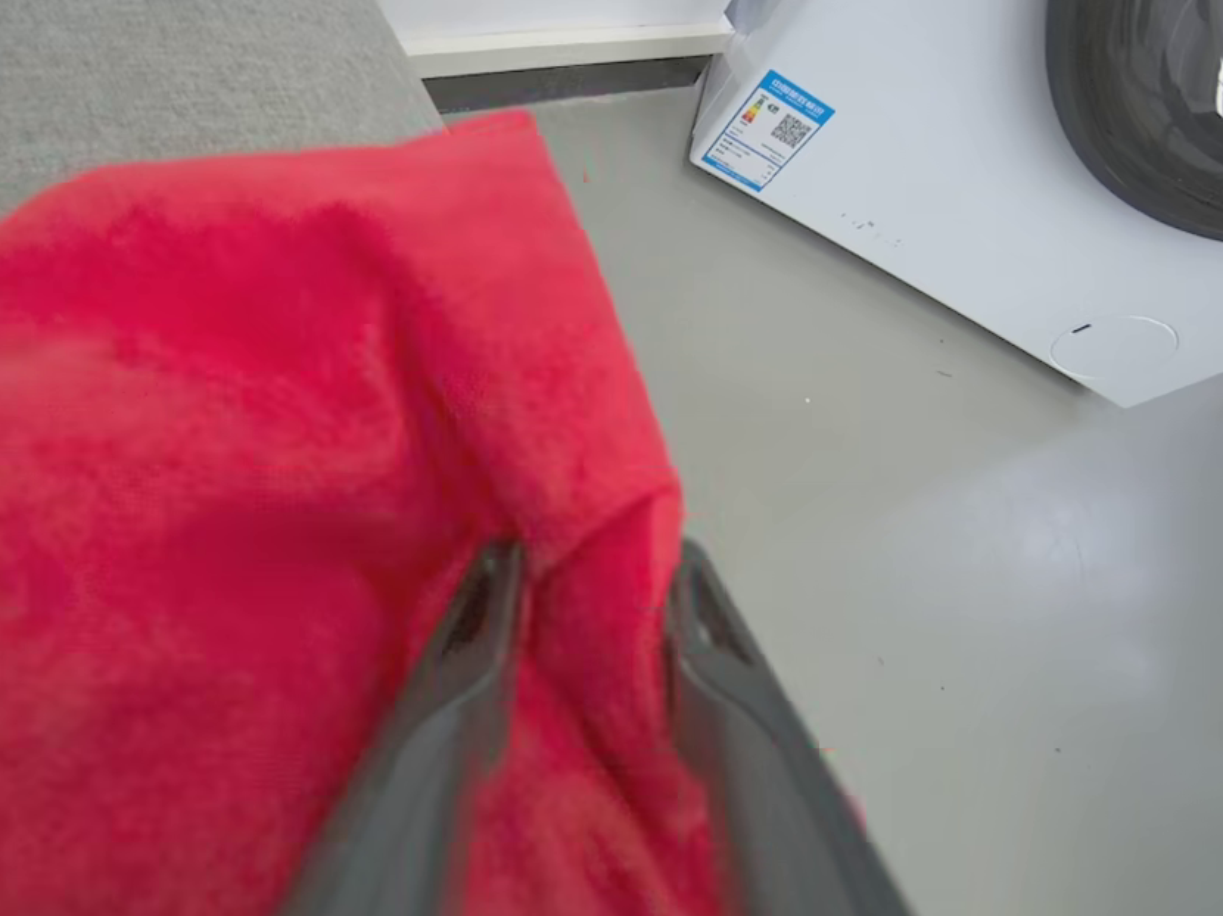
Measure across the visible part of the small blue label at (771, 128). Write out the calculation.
Physical size ≈ 9.7 cm
Opposite edges: (732, 177), (802, 90)
Size in the image = √((802 - 732)² + (177 - 90)²) = 112 px
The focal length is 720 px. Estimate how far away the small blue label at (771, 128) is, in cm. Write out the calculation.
Depth = focal length · physical size / size in the image = 720 · 9.7 / 112 = 62.4 cm
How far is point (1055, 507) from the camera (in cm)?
77.0
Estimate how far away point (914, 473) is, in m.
0.715
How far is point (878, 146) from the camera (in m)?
0.635
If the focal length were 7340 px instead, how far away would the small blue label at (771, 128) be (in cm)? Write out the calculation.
Depth = focal length · physical size / size in the image = 7340 · 9.7 / 112 = 635.7 cm
